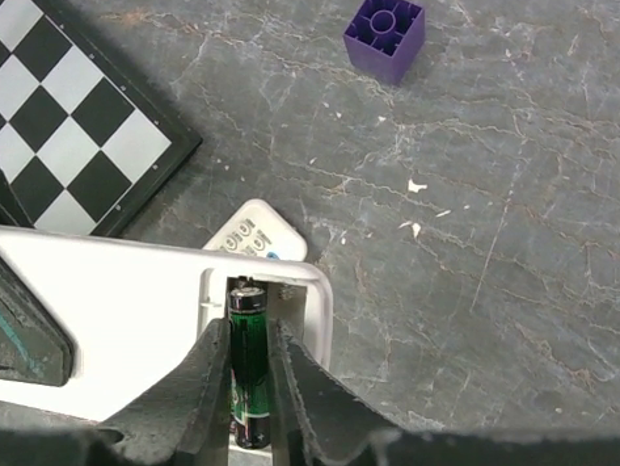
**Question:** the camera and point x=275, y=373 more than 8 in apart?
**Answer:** No

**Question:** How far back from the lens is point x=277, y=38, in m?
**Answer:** 0.37 m

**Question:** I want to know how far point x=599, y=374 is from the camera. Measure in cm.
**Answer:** 31 cm

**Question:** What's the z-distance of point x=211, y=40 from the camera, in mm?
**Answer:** 382 mm

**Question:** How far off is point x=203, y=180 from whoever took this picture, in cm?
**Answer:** 37 cm

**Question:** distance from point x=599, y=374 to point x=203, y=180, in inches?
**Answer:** 10 in

